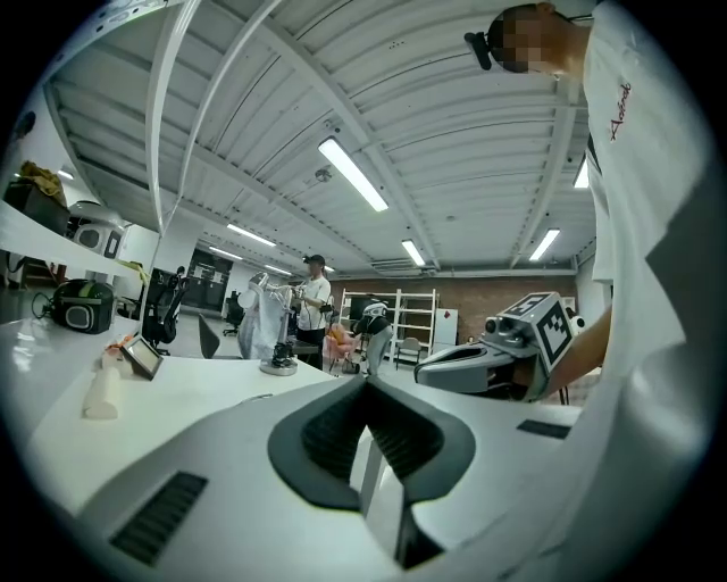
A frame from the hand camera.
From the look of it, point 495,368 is 0.14 metres from the camera.
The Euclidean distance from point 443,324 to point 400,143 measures 3.83 metres.
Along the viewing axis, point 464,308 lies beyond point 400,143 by 2.64 metres.
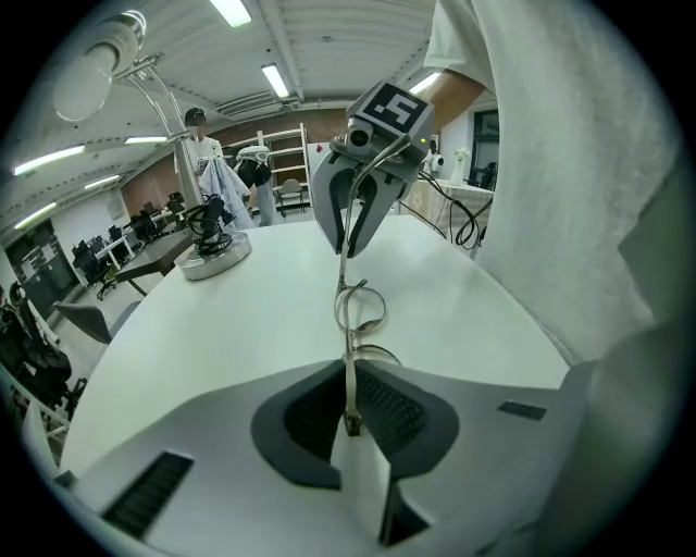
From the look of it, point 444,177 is 3.89 metres from the camera.
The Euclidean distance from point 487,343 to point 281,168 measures 4.76 metres.
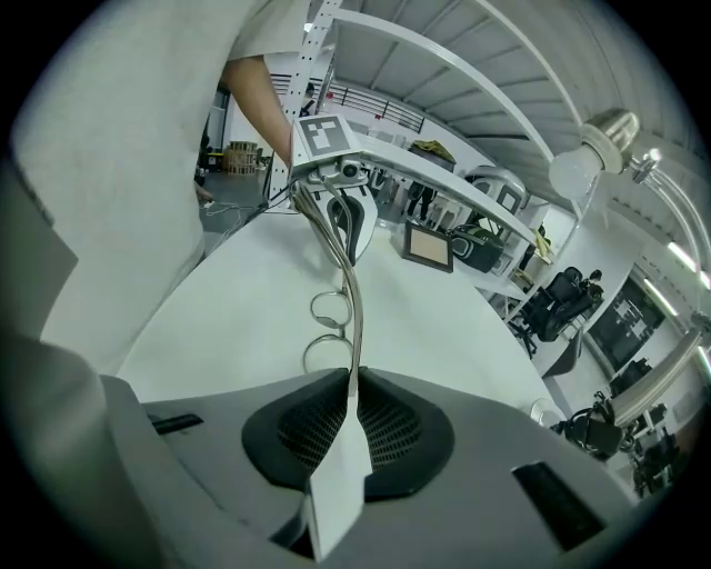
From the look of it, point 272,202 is 0.49 metres from the camera.
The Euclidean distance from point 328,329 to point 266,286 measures 0.11 metres.
